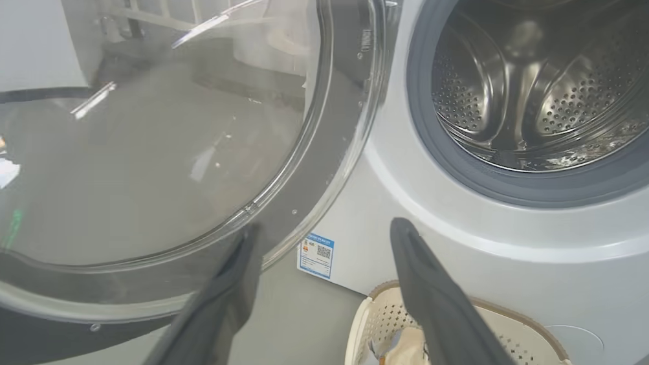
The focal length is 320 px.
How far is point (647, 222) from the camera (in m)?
0.354
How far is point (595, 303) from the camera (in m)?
0.418
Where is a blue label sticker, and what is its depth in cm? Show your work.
Location: (314, 262)
Opposite edges: (298, 253), (332, 258)
Size in the image = √((332 - 298)² + (258 - 253)²) = 34 px
Actual size ≈ 6.3 cm
Distance = focal length · actual size / size in the image = 320 · 6.3 / 34 = 59.3 cm
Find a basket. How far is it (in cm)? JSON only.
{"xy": [533, 348], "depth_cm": 44.3}
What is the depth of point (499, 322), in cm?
46.1
